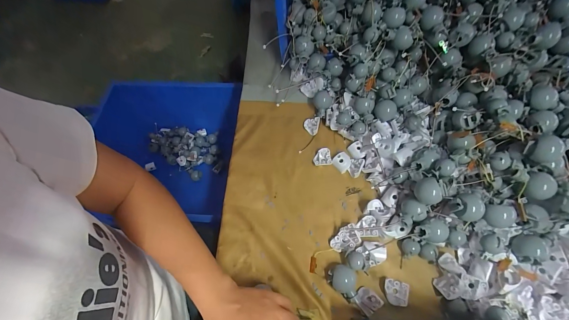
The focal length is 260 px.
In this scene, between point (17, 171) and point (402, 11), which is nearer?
point (17, 171)

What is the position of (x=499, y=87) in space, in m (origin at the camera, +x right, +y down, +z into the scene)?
(0.371, -0.126, 0.444)

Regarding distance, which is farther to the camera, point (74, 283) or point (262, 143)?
point (262, 143)

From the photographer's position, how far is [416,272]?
38.3 cm

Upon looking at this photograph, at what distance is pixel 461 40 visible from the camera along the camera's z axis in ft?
1.505

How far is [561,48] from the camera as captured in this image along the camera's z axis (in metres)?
0.493

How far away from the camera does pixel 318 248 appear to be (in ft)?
1.297

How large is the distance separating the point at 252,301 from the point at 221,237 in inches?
5.28

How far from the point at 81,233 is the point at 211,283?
0.154m

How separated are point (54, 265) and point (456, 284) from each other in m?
0.441

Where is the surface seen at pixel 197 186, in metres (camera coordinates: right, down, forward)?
(-0.302, 0.091, 0.889)

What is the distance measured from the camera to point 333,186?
1.450 ft

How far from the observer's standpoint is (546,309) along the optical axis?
1.068 feet

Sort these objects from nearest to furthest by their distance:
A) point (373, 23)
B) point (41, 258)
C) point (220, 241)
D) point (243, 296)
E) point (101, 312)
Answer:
point (41, 258)
point (101, 312)
point (243, 296)
point (220, 241)
point (373, 23)

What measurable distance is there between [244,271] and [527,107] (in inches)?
20.35

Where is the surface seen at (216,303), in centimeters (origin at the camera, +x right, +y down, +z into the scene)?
(-8.0, 16.8, 30.0)

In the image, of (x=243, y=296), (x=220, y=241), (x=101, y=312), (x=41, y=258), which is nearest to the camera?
(x=41, y=258)

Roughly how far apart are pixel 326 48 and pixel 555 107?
383 millimetres

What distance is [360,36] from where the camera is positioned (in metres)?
0.480

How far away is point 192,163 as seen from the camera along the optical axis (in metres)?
0.906

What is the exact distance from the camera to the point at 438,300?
366 mm

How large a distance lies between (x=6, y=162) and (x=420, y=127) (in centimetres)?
50.9
